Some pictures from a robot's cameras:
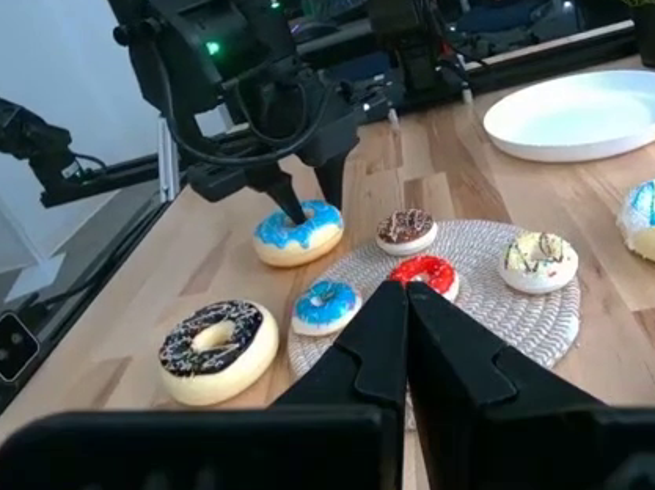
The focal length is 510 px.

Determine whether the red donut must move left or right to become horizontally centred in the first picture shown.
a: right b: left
b
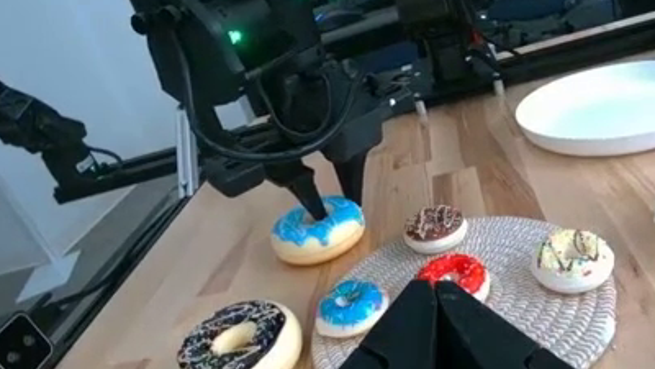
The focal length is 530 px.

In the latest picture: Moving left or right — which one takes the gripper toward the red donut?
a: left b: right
b
